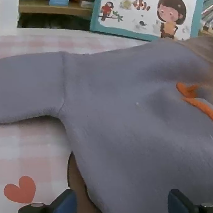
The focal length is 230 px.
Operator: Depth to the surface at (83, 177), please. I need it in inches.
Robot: 6.7
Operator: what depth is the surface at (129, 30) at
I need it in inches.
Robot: 18.7
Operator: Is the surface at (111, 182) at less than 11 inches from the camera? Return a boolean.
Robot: true
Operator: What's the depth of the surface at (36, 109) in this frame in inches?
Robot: 8.8
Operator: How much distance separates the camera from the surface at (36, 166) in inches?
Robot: 7.1
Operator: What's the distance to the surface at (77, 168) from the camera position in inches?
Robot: 7.3
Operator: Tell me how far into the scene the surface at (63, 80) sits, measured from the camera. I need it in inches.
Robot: 9.7
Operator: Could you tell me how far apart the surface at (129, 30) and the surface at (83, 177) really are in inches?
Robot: 14.9
